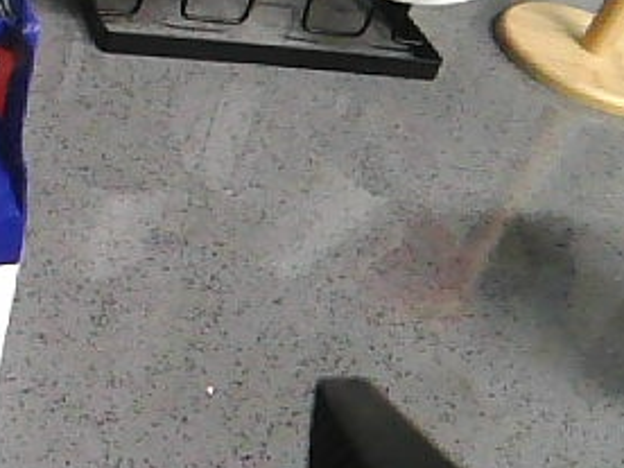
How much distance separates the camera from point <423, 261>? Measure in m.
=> Approx. 0.554 m.
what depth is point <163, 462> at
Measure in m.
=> Approx. 0.403 m.
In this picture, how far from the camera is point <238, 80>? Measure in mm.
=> Approx. 630 mm.
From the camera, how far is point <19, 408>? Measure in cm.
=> Approx. 39.8 cm.
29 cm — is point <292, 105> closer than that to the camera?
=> No.
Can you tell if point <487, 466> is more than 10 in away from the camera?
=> Yes.
